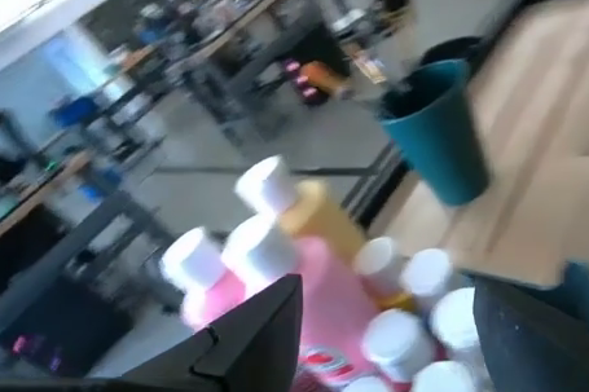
- With the gripper camera fixed, should the teal bin at (425, 117) be shifted right or left to centre it horizontally?
= left
- Toward the pink squeeze bottle at (264, 256): must the teal bin at (425, 117) shift left or right in the frame?
= left
- Would you say the teal bin at (425, 117) is farther from the viewer than the pink squeeze bottle at (264, 256), or closer to the viewer?
= farther
- Is the teal bin at (425, 117) over 12 cm across?
= No.
